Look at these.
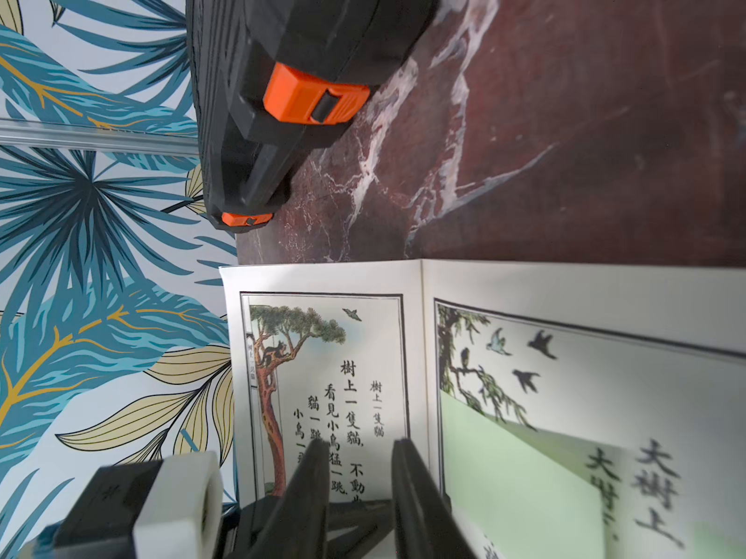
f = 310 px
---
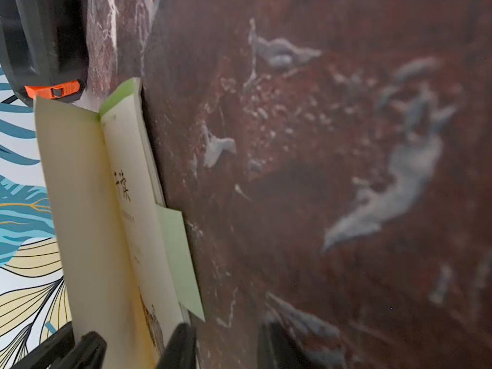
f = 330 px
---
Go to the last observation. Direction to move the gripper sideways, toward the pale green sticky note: left.
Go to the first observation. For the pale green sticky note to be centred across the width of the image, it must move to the left.
